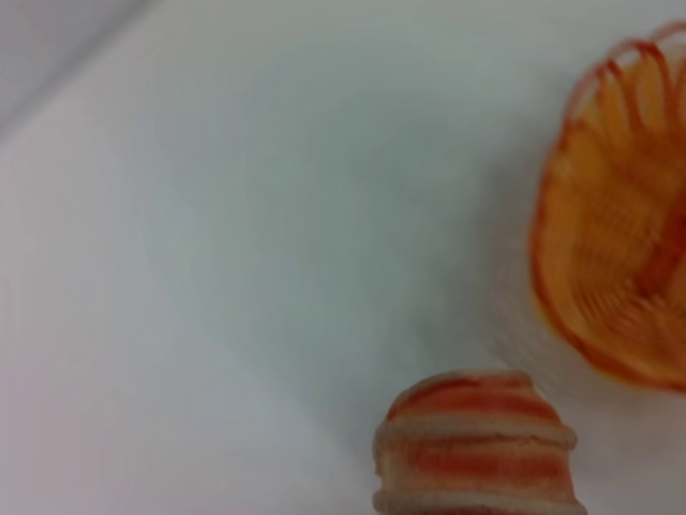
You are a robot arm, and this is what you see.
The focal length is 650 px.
Query: How far away from the viewer does the spot at pixel x=328, y=263 sit? Reply in plain English.
Result: Close to 30.8 cm.
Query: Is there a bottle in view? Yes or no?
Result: no
Query: Work out which of the basket and the spot at pixel x=367, y=135 is closer to the camera. Reply in plain English. If something is missing from the image, reply "N/A".
Result: I'd say the basket.
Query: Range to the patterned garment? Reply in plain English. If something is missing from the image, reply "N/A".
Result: N/A
